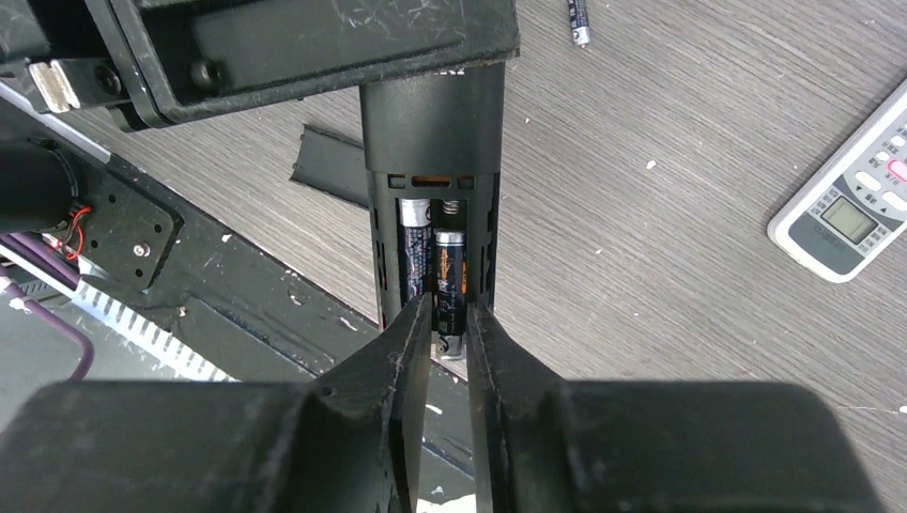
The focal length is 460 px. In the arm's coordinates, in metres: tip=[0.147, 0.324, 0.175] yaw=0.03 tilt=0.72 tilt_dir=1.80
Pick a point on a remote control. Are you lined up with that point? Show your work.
Remote control: pixel (856, 203)
Going straight down, the gripper lands at: (447, 308)
Error right in the image ~ 0.203 m
Error up in the image ~ 0.028 m
Image right, in the arm's axes = (cos(yaw), sin(yaw)) = (cos(0.03), sin(0.03)) = (1.000, 0.030)
Image up, in the arm's axes = (-sin(yaw), cos(yaw)) = (-0.030, 1.000)
Move = error right * image right + error up * image up = 0.203 * (1.000, 0.030) + 0.028 * (-0.030, 1.000) = (0.202, 0.034) m
New position = tip + move = (0.147, 0.324) + (0.202, 0.034) = (0.349, 0.358) m
Length of the move = sqrt(0.202**2 + 0.034**2) = 0.205 m
Lined up (within 0.02 m)? 0.205 >= 0.02, so no
